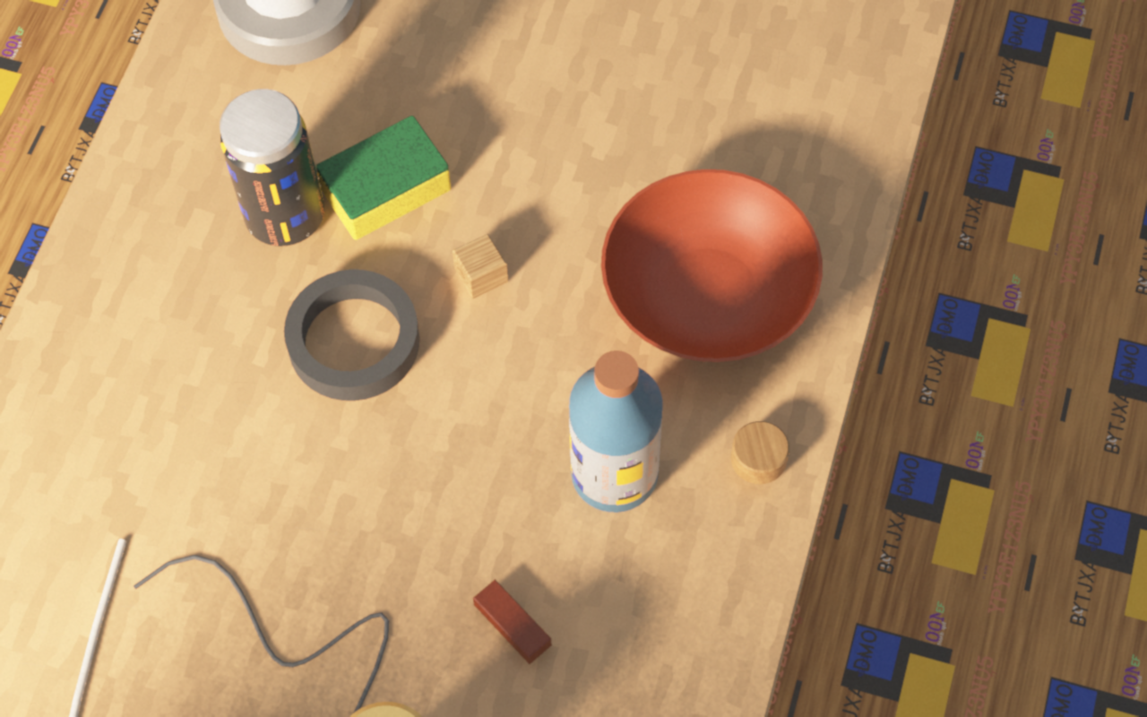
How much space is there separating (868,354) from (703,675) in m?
0.865

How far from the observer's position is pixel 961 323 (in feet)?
7.443

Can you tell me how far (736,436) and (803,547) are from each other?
9.6 cm

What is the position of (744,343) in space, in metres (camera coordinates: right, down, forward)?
(0.132, -0.011, 1.559)

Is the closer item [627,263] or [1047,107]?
[627,263]

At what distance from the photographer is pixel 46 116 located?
7.903 feet

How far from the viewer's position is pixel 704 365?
5.141 ft

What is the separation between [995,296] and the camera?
228.4 cm

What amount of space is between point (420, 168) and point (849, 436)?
2.528 feet

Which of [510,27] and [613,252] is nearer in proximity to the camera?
[613,252]

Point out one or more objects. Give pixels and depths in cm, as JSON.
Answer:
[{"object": "bowl", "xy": [711, 265], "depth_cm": 160.3}]

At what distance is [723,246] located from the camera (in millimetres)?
1610

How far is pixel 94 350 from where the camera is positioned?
157.9cm

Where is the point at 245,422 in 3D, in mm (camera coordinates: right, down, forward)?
(-252, 49, 1549)

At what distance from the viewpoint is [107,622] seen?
58.14 inches

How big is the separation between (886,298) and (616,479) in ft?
2.957

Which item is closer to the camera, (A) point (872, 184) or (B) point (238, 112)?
(B) point (238, 112)

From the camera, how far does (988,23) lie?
2455 mm
